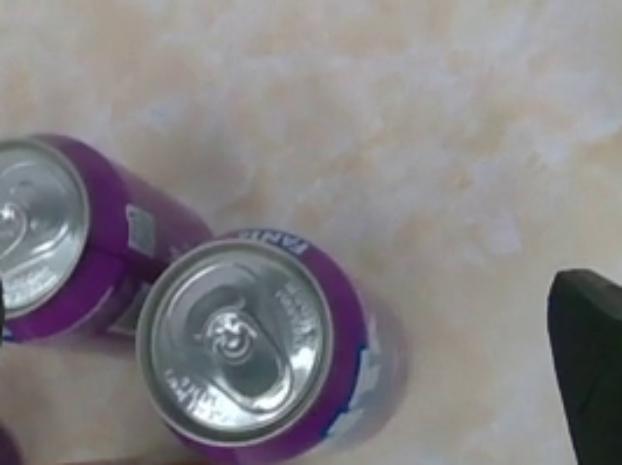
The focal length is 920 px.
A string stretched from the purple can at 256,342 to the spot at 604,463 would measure 4.9 inches.
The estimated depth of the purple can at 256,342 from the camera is 9.5 inches.
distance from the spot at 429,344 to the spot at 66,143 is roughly 6.0 inches
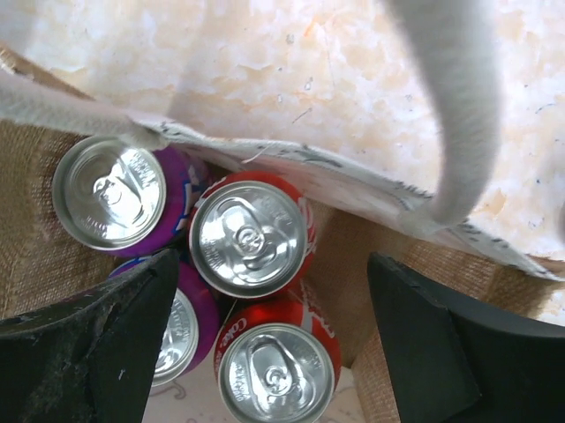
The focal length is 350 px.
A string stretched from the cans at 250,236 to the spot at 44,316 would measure 3.5 inches.
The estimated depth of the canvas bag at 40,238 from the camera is 5.9 inches.
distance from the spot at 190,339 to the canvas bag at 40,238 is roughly 3.2 inches
